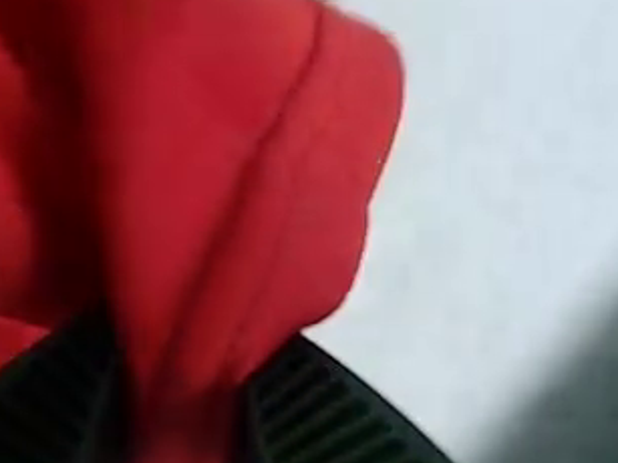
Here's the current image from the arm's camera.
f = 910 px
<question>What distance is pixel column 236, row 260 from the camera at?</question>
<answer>Around 12.5 cm.</answer>
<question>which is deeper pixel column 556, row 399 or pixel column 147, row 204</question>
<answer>That would be pixel column 556, row 399.</answer>
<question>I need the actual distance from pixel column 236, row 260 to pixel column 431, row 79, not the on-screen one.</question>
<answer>They're about 7.8 cm apart.</answer>
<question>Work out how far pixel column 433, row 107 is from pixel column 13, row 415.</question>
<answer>Close to 11.3 cm.</answer>
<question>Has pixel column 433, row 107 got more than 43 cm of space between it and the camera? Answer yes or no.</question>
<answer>no</answer>
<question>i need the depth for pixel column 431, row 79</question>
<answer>Approximately 18.6 cm.</answer>
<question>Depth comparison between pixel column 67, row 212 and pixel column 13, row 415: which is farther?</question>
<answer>Probably pixel column 67, row 212.</answer>
